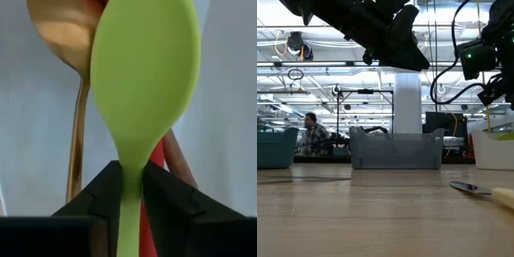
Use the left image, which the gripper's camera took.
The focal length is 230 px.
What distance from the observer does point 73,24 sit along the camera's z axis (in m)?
0.092

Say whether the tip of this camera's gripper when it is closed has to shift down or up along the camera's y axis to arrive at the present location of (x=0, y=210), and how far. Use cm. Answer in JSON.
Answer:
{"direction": "down", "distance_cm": 4.7}

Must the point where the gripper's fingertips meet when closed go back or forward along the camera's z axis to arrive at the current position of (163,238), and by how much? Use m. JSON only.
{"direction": "back", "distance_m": 0.031}

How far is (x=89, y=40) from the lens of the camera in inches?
3.78

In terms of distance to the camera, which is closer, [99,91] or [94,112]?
[99,91]

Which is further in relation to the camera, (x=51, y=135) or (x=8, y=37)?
(x=51, y=135)

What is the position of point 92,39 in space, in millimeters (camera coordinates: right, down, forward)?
(-15, -37, 96)

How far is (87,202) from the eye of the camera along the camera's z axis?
0.213ft

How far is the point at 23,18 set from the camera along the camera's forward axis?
0.121 m

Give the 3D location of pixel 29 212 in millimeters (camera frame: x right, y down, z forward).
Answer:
(-84, 72, 190)

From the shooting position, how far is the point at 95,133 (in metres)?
0.170

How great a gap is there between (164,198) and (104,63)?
0.057 meters

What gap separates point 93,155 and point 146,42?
11.0 cm

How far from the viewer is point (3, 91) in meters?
0.136

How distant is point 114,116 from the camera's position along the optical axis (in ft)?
0.317

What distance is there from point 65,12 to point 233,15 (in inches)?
4.48

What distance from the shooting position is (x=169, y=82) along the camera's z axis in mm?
92

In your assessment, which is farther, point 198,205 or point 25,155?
point 25,155

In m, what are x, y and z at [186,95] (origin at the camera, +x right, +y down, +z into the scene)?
(0.022, -0.013, 0.092)

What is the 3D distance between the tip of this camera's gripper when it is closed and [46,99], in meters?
0.077

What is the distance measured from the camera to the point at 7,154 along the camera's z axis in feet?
0.514

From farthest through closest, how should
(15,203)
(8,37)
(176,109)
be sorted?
(15,203), (8,37), (176,109)

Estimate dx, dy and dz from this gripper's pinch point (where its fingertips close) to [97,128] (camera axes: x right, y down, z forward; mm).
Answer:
(-24, -19, 59)

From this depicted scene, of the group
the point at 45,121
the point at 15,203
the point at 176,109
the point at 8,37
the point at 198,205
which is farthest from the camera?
the point at 15,203

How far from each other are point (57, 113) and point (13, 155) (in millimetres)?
46

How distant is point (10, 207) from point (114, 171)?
136mm
